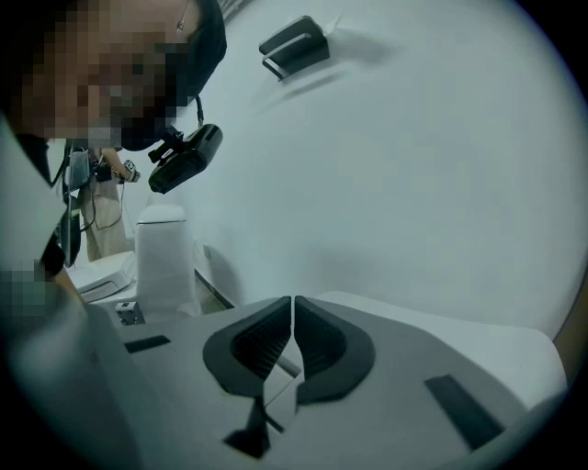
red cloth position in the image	not in view
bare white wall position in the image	[414, 165]
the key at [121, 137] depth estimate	no key visible
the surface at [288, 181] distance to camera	30.5 cm
